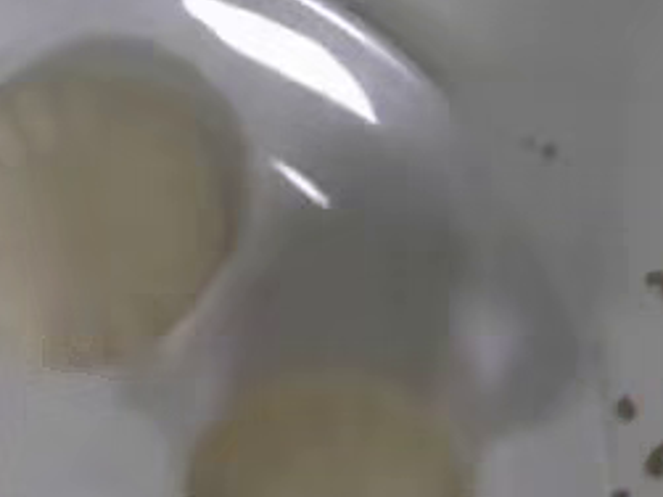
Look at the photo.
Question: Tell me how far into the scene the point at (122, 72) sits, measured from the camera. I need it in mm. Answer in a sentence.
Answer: Relative to the camera, the point at (122, 72) sits at a depth of 267 millimeters.

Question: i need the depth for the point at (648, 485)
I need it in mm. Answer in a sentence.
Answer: The camera sees the point at (648, 485) at a depth of 302 millimeters.

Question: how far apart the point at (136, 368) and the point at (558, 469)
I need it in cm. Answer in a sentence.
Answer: The vector from the point at (136, 368) to the point at (558, 469) has a length of 14.5 centimeters.

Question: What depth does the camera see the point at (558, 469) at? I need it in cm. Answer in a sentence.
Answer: From the lens, the point at (558, 469) is about 29.1 centimeters away.

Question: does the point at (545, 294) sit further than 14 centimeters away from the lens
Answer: Yes

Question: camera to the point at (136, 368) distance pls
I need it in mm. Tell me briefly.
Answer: The point at (136, 368) sits 270 millimeters from the camera.

